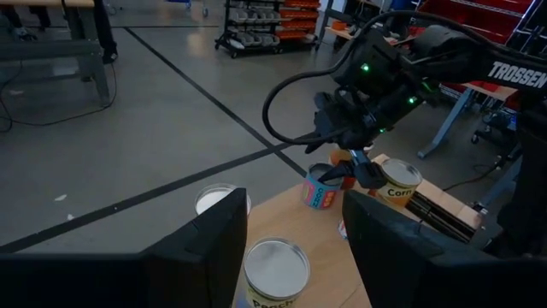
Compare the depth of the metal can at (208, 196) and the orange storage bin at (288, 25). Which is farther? The orange storage bin.
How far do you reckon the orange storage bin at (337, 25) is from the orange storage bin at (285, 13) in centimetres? Around 177.3 centimetres.
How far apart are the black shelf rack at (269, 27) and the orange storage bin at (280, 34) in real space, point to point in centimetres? Around 23.2 centimetres.
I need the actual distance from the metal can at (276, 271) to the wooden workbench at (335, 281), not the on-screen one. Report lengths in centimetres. Around 14.8 centimetres.
